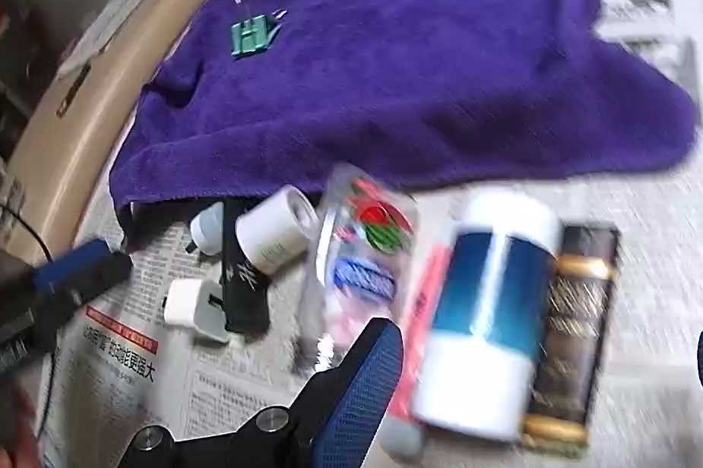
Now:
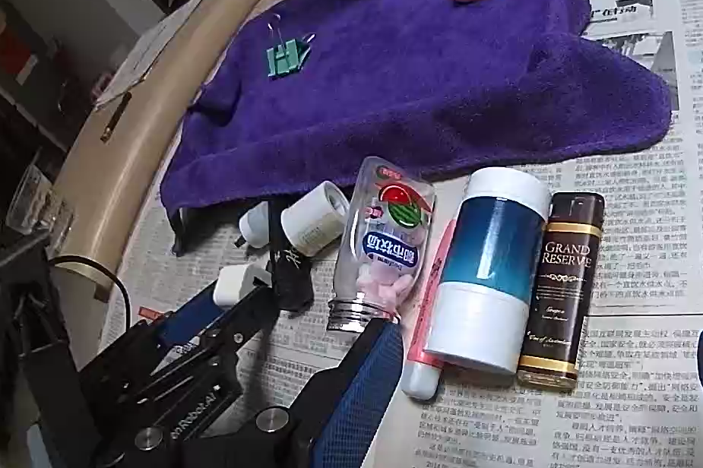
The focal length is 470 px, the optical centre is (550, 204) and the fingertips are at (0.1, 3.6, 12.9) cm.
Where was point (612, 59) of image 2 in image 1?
[634, 66]
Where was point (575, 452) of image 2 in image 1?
out of view
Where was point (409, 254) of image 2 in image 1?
[386, 286]
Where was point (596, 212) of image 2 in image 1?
[613, 251]
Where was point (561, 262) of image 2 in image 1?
[572, 308]
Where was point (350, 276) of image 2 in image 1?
[316, 306]
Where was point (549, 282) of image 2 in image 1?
[558, 331]
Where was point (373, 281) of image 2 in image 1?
[343, 314]
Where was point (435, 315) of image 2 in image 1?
[420, 363]
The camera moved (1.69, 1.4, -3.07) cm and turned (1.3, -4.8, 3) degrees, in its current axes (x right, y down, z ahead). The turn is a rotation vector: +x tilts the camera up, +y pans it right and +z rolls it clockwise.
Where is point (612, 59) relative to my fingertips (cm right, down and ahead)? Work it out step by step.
Same point in image 1: (634, 66)
Lens distortion: small
Corrected for the turn = (634, 66) rotated by (-1.3, 4.8, -3) degrees = (667, 70)
Parallax in x = 667 - 612 = 55 px
Pixels from centre = 667 - 550 = 117 px
Depth = (focal length * move right - pixels from centre * move ahead) / parallax = (470 * 1.69 - 117 * (-3.07)) / 55 = (794.3 - (-359.19)) / 55 = 1153.49 / 55 = 21.0 cm
Right of the camera ≈ 2.9 cm
Down from the camera ≈ -6.7 cm
From the fingertips = (right, down, depth) - fingertips = (2.9, -6.7, 21.0) - (0.1, 3.6, 12.9) = (2.8, -10.3, 8.1) cm
Would closing now pinch that exact spot? no
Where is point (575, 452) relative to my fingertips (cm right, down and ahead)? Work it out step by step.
Same point in image 1: out of view, so can't triangulate
Depth by eye ≈ 14.9 cm
Right of the camera ≈ 0.9 cm
Down from the camera ≈ 8.8 cm
From the fingertips = (right, down, depth) - fingertips = (0.9, 8.8, 14.9) - (0.1, 3.6, 12.9) = (0.8, 5.2, 2.0) cm
Would closing now pinch that exact spot? no
